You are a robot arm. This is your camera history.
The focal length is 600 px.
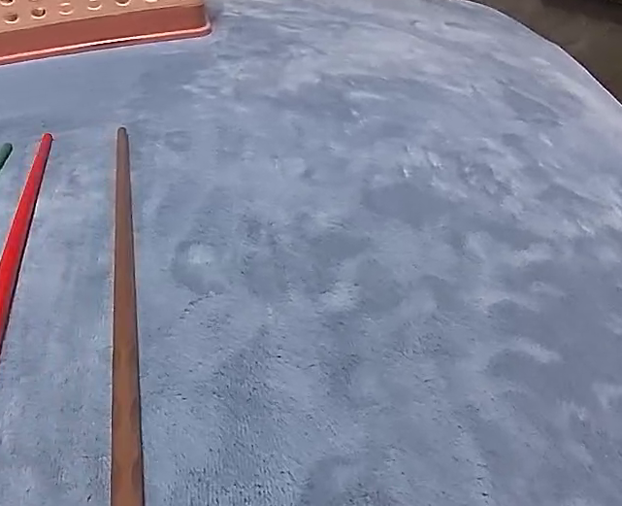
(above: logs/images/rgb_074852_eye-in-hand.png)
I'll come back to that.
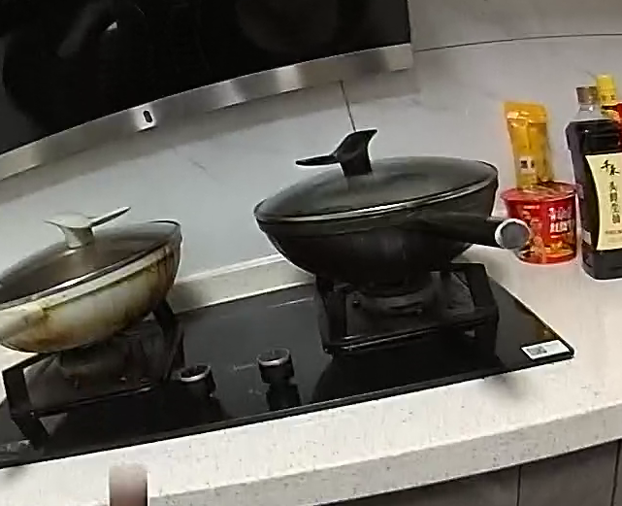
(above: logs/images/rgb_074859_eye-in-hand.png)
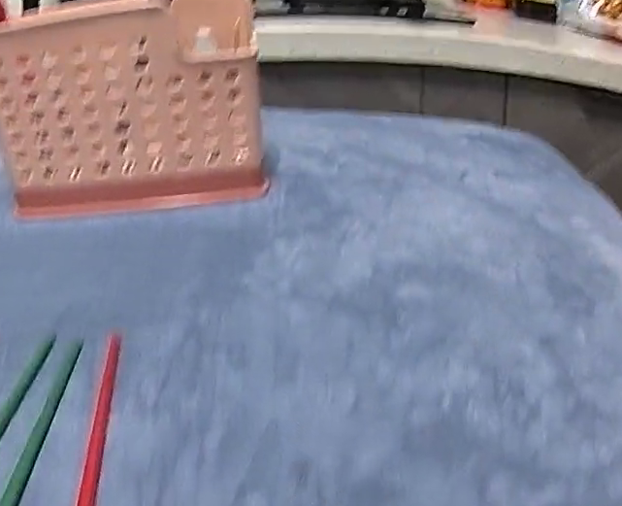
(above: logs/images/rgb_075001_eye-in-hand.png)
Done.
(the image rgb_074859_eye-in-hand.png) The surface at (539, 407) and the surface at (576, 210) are 0.487 m apart.
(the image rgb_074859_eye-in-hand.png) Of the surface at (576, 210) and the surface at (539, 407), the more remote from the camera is the surface at (576, 210).
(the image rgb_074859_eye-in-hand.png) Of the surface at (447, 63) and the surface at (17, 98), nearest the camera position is the surface at (17, 98).
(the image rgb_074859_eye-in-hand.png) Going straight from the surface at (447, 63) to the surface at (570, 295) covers 0.459 m.
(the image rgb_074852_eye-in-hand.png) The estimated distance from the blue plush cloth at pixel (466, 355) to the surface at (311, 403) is 0.049 m.
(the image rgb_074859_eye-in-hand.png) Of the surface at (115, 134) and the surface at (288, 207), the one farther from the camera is the surface at (115, 134).
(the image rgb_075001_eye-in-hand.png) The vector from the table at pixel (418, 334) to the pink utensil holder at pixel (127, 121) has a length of 0.226 m.
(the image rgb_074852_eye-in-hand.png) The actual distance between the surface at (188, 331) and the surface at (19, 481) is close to 0.062 m.
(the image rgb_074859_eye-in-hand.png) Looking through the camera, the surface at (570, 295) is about 0.783 m away.
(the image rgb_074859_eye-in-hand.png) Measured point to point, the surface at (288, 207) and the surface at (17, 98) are 0.483 m apart.
